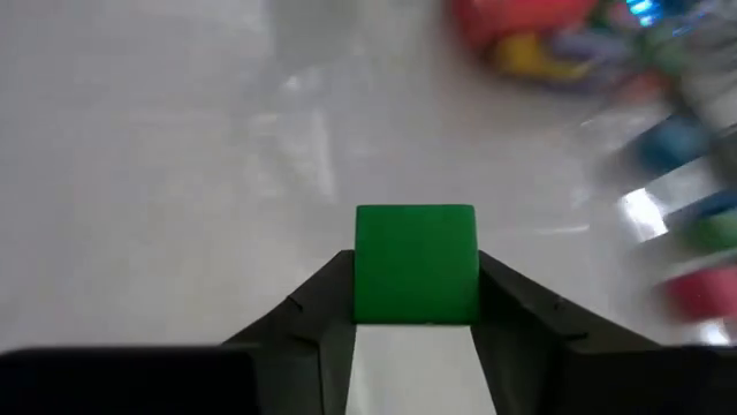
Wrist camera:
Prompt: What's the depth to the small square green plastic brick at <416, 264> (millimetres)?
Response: 89 mm

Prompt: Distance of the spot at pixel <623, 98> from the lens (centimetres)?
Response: 37.8 cm

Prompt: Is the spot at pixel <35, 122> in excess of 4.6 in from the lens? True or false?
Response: true

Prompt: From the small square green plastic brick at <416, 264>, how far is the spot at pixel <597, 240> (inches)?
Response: 9.6 in

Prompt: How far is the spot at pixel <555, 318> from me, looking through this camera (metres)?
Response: 0.066 m

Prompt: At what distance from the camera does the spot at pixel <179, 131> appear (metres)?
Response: 0.200 m

